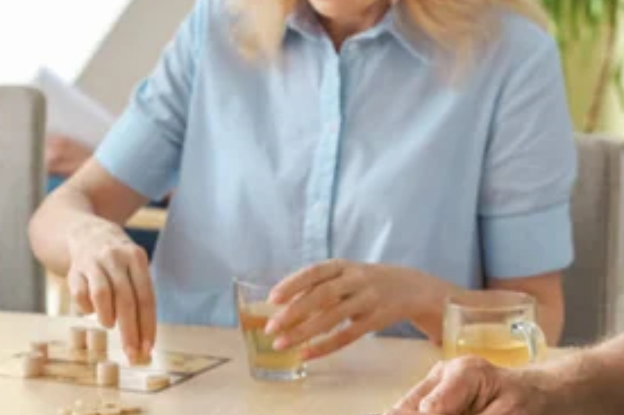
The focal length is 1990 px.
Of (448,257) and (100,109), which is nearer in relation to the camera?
(448,257)

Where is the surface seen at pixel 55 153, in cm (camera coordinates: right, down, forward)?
(-50, -11, 392)

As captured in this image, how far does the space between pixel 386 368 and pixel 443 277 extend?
475 millimetres

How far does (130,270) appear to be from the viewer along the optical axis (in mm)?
2220

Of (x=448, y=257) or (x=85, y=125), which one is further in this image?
(x=85, y=125)

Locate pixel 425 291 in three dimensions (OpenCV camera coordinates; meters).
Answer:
(0.13, 0.10, 2.30)

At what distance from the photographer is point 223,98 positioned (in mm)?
2734

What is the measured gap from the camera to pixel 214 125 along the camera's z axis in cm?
274

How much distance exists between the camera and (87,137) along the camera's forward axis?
4003mm

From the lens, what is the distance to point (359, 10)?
2.65m

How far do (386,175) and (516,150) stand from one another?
0.17 metres

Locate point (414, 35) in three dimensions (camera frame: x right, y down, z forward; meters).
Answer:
(0.14, -0.23, 2.65)

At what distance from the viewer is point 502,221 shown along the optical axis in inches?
103

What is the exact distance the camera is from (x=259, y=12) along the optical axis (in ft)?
8.92

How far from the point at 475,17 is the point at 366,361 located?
24.8 inches

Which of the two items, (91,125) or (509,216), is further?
(91,125)

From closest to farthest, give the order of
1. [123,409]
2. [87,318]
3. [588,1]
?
[123,409]
[87,318]
[588,1]

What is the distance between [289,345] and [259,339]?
33mm

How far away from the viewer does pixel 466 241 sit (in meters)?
2.65

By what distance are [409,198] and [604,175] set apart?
11.5 inches

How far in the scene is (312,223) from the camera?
105 inches

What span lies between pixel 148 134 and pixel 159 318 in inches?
10.3

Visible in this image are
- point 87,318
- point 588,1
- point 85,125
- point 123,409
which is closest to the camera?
point 123,409
